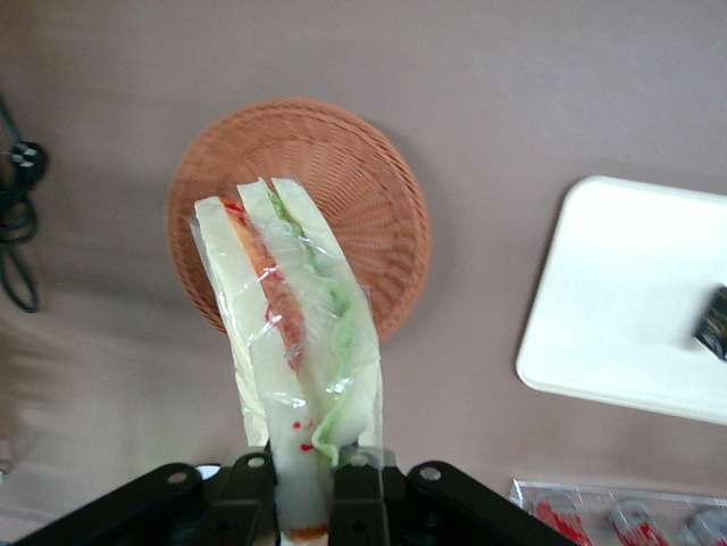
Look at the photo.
So how far away from us is the sandwich located at column 290, row 330 in this picture?
A. 8 cm B. 14 cm C. 24 cm D. 5 cm
B
So how far away from us is the empty basket located at column 369, row 199 in this picture?
A. 50 cm B. 25 cm C. 13 cm
A
So how far away from us is pixel column 603, row 446 in this picture?
A. 58 cm B. 102 cm
A
So how far away from us is the tray located at column 613, row 295 in this picture?
A. 51 cm B. 15 cm C. 28 cm D. 8 cm
A
So how far away from us is pixel column 612, row 445 in this picture?
A. 95 cm B. 58 cm
B
